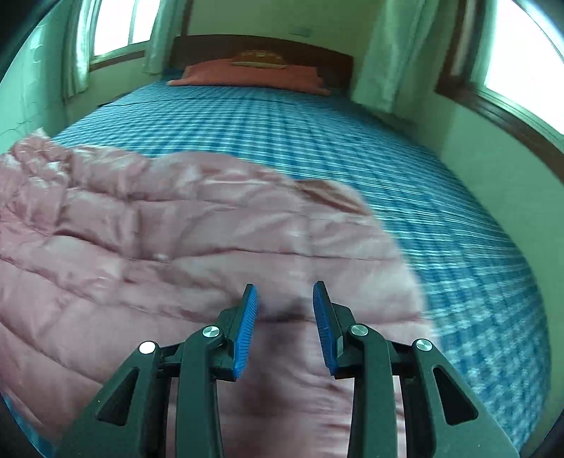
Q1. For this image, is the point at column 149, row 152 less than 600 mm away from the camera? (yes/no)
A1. Yes.

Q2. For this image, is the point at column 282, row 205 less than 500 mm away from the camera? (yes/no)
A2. Yes.

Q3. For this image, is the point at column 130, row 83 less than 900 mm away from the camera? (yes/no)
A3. No.

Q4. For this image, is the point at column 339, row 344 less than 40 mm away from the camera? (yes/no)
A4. No.

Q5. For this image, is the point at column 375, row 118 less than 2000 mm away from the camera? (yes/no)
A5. Yes.

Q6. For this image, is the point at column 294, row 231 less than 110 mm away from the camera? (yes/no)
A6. No.

